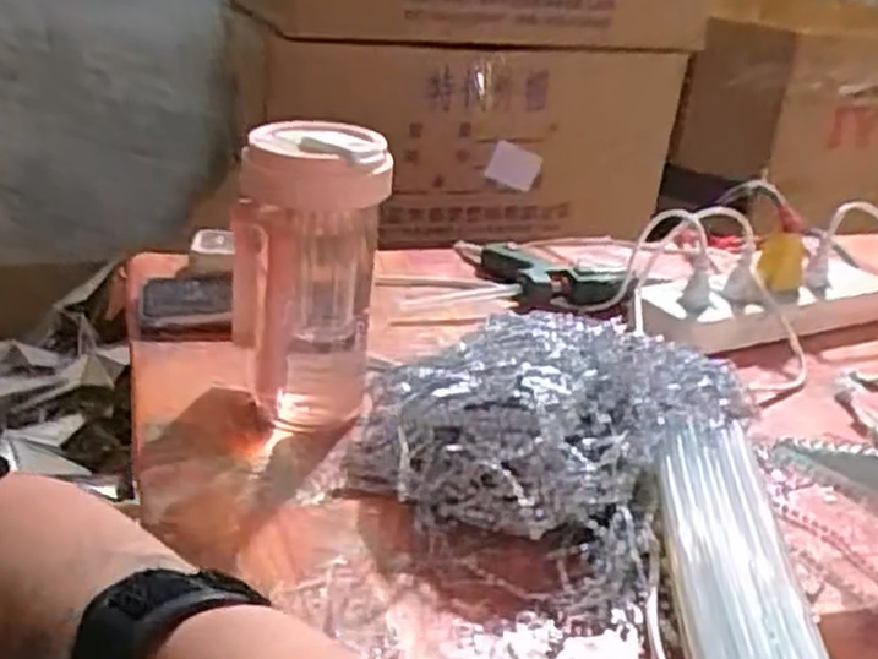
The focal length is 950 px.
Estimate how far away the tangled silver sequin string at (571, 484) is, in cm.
54.7
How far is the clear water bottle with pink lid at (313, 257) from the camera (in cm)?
58.7
